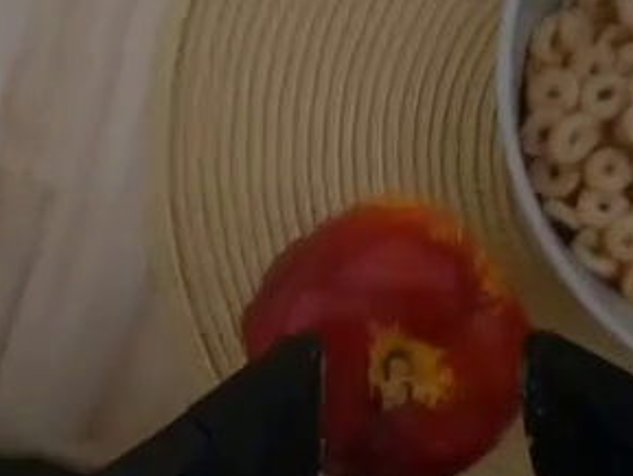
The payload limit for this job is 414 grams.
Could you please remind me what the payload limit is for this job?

The payload limit is 414 grams.

What's the camera-distance offset of the spot at pixel column 64, row 426 beyond the red apple at column 388, row 345?

0.081 meters.

What's farther from the viewpoint: the spot at pixel column 244, row 455 or the spot at pixel column 119, row 31?

The spot at pixel column 119, row 31.

Please report the distance between the lens and the spot at pixel column 171, row 66.

0.238 meters.

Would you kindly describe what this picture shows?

A round red fruit-like object with yellow patches sits between dark gripper fingers on a ridged tan placemat, beside a pale bowl of ring-shaped cereal.

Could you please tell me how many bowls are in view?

Just one

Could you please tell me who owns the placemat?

I'm afraid I can't tell who owns it from the photo.

I'm trying to figure out if the spot at pixel column 351, row 431 or the spot at pixel column 277, row 216 is closer to the camera. Which?

The spot at pixel column 351, row 431.

